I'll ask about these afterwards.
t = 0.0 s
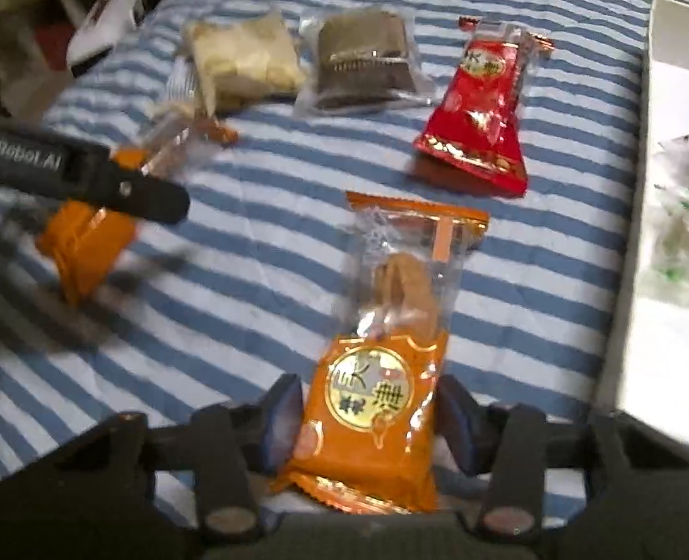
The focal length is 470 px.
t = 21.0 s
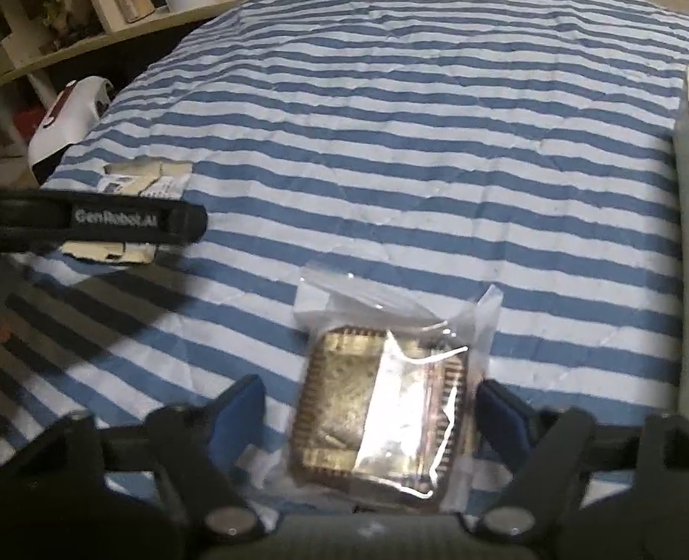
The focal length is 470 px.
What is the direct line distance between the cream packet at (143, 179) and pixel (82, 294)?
78 millimeters.
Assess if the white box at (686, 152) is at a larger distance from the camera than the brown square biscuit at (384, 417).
Yes.
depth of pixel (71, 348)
215 millimeters.
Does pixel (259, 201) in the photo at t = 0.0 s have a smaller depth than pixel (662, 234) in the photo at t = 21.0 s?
No.
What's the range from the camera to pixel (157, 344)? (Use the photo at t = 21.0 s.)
208 millimeters.
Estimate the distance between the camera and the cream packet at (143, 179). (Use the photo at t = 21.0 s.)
259 millimeters.
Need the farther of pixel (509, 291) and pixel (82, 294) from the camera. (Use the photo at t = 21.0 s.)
Pixel (82, 294).
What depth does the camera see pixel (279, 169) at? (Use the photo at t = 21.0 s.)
254 millimeters.
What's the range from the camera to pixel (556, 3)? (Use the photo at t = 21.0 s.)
309 millimeters.
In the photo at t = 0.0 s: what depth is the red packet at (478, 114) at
211 millimeters.
